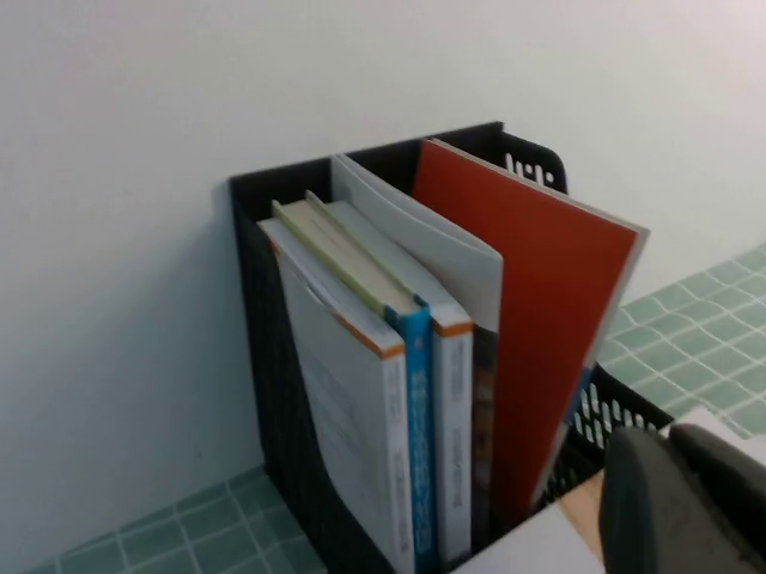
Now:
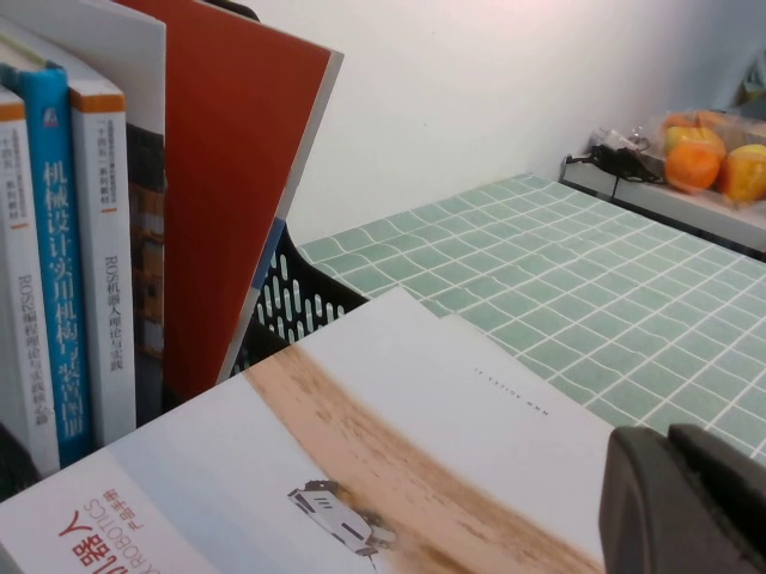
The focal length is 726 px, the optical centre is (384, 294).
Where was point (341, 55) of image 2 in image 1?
[646, 231]
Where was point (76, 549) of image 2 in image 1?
out of view
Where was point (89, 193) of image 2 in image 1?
[443, 389]
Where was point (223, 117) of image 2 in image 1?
[535, 275]
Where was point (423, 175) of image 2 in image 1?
[721, 230]
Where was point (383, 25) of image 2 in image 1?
[679, 102]
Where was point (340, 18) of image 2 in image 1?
[634, 107]
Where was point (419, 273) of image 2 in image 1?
[718, 345]
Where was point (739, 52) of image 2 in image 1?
out of view
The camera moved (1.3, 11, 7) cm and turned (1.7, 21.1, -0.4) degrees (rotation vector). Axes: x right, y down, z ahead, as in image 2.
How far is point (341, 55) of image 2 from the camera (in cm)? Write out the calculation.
Same point in image 1: (646, 231)
Lens distortion: small
Corrected for the turn = (646, 231) rotated by (-1.7, -21.1, 0.4) degrees = (368, 257)
Parallax in y = 257 − 55 = 202 px
Pixels from centre = 257 − 294 = -37 px
Depth = (focal length × move down − pixels from centre × move ahead) / parallax = (726 × 11 − (-37) × 7) / 202 = (7986 − (-259)) / 202 = 8245 / 202 = 40.8 cm
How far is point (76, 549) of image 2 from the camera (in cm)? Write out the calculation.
Same point in image 1: out of view, so can't triangulate
Estimated depth ≈ 30.7 cm
